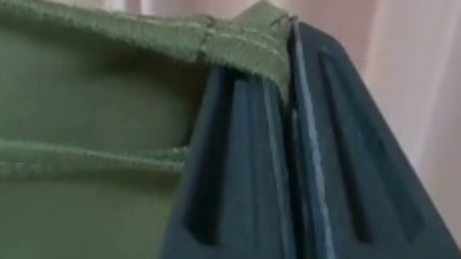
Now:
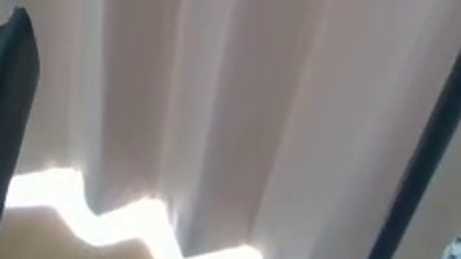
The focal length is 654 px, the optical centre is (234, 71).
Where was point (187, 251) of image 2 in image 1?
out of view
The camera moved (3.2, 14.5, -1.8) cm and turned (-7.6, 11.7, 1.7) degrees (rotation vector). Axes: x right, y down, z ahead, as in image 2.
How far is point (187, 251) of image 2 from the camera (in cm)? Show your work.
Same point in image 1: out of view, so can't triangulate
Estimated depth ~ 101.4 cm
